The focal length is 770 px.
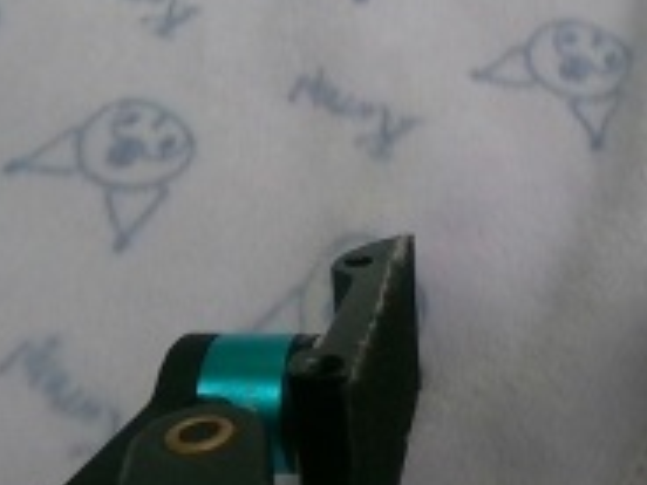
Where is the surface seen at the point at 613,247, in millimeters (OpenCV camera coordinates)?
(40, 1, 100)

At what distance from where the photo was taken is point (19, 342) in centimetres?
12.0

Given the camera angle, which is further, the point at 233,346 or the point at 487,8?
the point at 487,8

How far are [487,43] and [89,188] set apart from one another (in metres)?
0.072

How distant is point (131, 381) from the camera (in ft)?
0.362

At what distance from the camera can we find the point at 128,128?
14.5 centimetres

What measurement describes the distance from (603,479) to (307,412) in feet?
0.128

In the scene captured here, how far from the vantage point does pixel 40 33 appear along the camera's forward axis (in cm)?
17.0

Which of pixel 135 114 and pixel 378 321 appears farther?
pixel 135 114

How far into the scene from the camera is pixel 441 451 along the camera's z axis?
92mm

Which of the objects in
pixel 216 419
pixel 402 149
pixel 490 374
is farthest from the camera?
pixel 402 149

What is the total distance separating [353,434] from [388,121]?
7.0 centimetres

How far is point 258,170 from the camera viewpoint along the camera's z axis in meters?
0.131

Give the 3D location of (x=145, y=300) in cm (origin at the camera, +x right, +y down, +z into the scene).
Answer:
(-2.5, 0.9, 12.0)

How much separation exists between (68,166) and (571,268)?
0.088m

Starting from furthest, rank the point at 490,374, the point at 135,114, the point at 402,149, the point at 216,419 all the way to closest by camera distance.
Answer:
1. the point at 135,114
2. the point at 402,149
3. the point at 490,374
4. the point at 216,419

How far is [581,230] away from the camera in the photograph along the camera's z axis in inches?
4.11

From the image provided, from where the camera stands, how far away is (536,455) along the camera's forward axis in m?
0.089

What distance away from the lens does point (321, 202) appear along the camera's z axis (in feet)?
0.402

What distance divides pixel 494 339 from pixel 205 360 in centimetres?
3.7

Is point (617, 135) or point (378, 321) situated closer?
point (378, 321)

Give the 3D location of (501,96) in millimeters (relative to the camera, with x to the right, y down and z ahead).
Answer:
(30, -25, 127)
